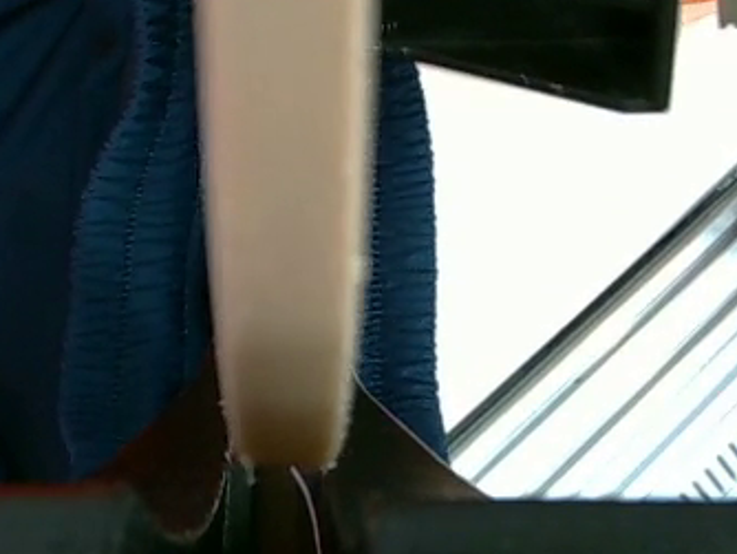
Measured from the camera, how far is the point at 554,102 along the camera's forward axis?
0.520 m

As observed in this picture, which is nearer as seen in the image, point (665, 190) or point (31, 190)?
point (31, 190)

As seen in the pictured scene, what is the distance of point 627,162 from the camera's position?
0.530 metres

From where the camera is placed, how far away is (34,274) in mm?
414

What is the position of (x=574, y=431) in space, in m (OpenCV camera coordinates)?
(0.114, 0.085, 0.497)

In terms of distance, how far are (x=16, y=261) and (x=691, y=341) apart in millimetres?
382

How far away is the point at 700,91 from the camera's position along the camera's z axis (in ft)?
1.807

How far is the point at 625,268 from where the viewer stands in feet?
1.708

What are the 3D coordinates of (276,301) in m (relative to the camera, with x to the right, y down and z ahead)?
(-0.007, 0.002, 0.062)

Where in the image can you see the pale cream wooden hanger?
(283,16)

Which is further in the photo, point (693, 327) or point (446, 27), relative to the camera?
point (693, 327)

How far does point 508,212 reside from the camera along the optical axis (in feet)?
1.651

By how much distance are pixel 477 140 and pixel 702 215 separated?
0.495 feet

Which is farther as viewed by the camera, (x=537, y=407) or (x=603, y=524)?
(x=537, y=407)

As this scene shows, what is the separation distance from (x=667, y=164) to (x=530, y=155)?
9.1cm

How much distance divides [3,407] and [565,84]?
0.334 meters

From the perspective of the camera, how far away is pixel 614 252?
1.704 feet

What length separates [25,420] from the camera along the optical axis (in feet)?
1.334
